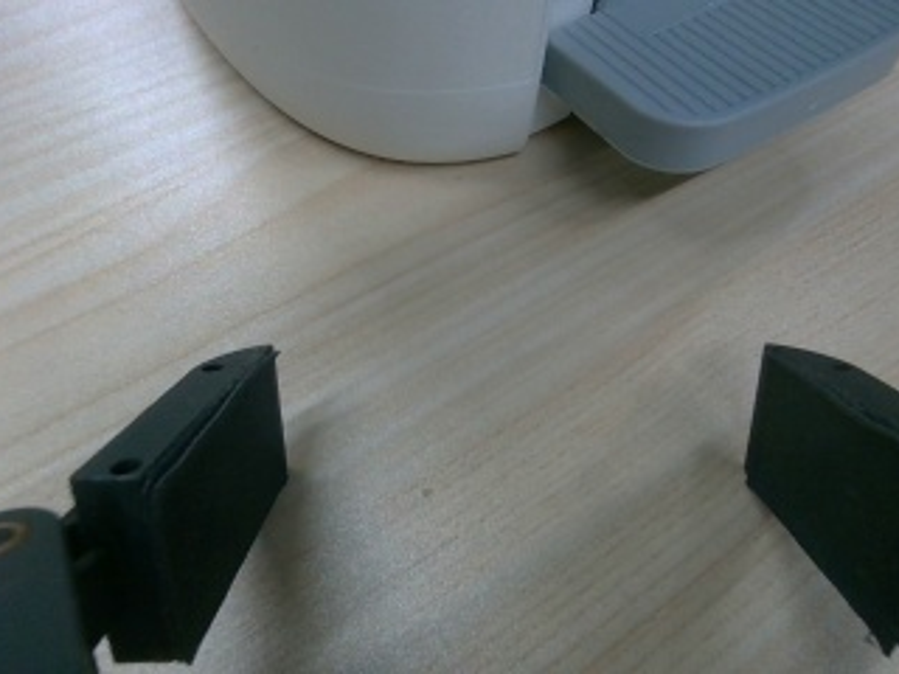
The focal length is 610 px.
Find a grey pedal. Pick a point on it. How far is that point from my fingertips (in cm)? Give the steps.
Where the fingertips would meet: at (521, 377), depth ≈ 11.4 cm
Grey pedal: at (689, 77), depth ≈ 10.9 cm
Forward = object depth - fingertip depth = 10.9 - 11.4 = -0.5 cm
Right of the fingertips ≈ 3.0 cm
Down from the fingertips ≈ -5.4 cm
Total distance = √(forward² + right² + down²) = √((-0.5)² + 3.0² + (-5.4)²) = 6.2 cm
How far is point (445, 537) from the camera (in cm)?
10.1
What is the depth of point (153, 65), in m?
0.16
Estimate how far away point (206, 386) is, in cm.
7.7
